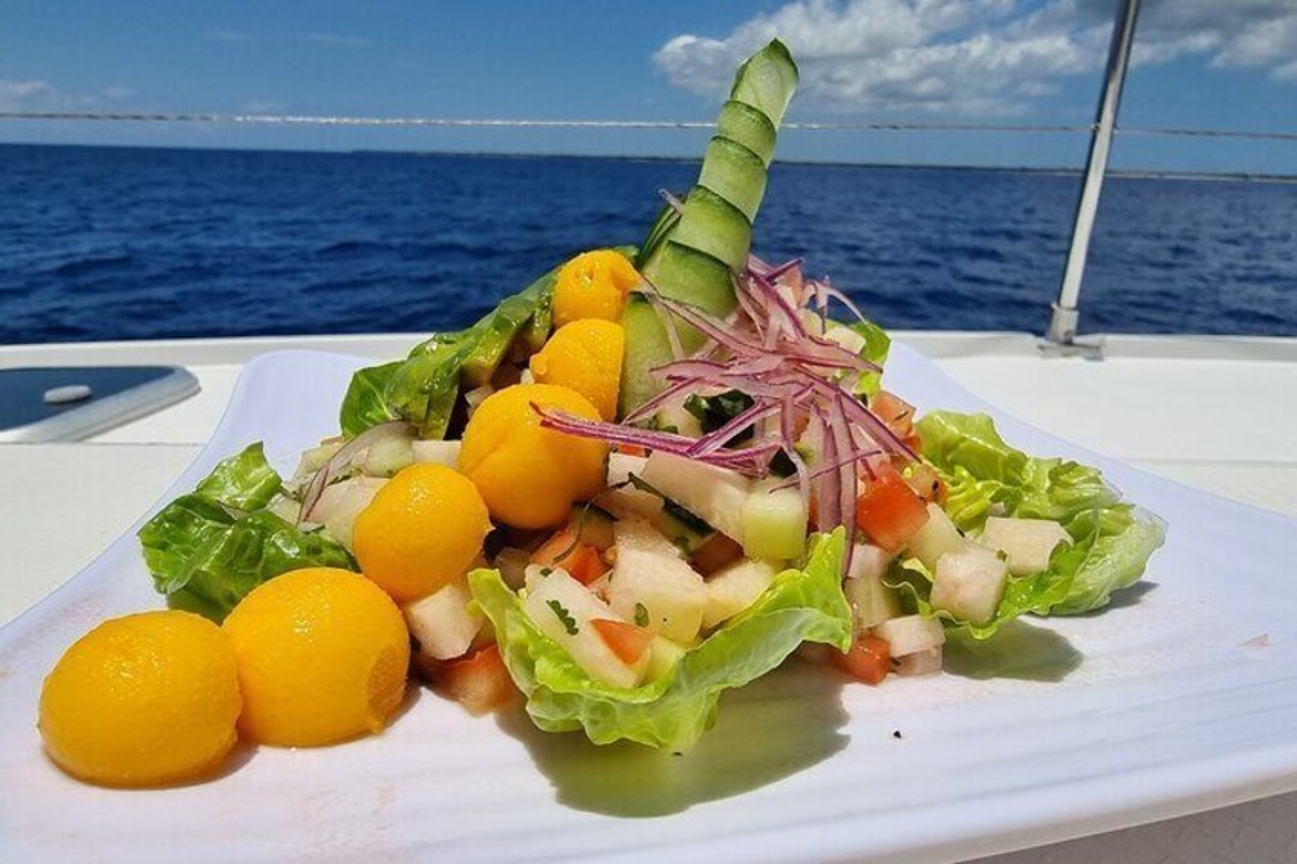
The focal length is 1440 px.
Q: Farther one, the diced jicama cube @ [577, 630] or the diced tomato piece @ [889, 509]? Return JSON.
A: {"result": "diced tomato piece"}
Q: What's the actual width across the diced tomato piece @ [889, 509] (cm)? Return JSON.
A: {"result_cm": 1.4}
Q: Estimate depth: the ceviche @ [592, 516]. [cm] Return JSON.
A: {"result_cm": 27.1}
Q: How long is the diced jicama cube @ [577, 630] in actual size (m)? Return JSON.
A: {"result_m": 0.025}
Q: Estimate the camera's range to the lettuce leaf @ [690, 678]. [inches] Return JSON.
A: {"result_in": 9.1}
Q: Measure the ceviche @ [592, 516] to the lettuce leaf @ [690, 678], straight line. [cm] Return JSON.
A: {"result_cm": 4.9}
